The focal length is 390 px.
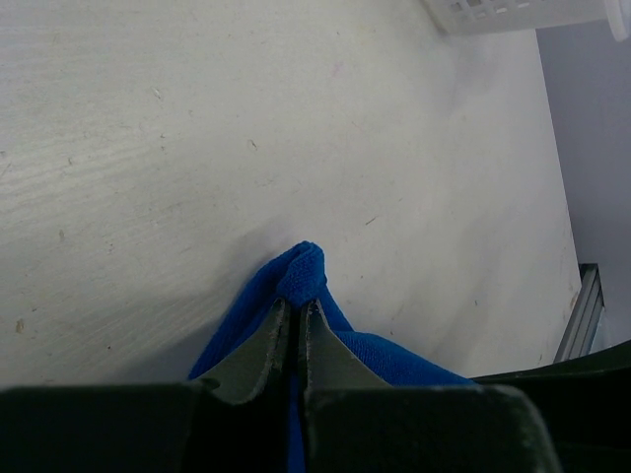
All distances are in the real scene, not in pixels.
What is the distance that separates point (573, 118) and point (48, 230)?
1.971 feet

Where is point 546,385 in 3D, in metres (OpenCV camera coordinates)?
(0.111, 0.072, 0.188)

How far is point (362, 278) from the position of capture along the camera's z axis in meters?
0.21

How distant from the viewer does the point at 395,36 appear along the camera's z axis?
241mm

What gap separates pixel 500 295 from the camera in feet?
1.10

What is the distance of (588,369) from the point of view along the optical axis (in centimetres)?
18.1

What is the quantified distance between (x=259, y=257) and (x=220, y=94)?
0.07 m

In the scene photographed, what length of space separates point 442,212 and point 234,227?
0.550 feet

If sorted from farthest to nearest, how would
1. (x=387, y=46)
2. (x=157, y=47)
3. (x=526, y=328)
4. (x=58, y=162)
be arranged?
(x=526, y=328) > (x=387, y=46) > (x=157, y=47) > (x=58, y=162)

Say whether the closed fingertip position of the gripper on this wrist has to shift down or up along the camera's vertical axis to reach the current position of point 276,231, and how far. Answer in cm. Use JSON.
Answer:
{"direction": "up", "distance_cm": 2.8}

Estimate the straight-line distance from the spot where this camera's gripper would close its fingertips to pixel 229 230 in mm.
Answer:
40

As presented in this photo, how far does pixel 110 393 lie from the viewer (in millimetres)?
33

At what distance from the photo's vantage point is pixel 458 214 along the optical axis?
288 millimetres

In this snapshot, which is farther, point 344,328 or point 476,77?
point 476,77

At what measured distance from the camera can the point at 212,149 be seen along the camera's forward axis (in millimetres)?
148

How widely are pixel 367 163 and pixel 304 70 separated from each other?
0.06 m

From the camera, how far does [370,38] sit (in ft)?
0.73

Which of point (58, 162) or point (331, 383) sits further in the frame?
point (58, 162)

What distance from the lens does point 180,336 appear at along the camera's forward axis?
0.446 feet

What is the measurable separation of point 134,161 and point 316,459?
0.12 metres

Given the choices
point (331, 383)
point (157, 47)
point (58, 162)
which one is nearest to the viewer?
point (331, 383)

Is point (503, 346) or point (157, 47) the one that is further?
point (503, 346)

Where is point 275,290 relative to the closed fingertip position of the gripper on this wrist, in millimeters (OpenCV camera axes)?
(-10, -4, 6)

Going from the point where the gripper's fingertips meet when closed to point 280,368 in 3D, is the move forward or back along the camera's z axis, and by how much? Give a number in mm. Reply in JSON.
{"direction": "back", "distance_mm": 65}

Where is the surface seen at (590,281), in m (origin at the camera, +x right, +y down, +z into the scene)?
(0.399, 0.062, 0.565)

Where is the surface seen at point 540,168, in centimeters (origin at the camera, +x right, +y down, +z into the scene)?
(25.1, -8.2, 43.7)

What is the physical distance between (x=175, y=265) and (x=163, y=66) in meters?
0.07
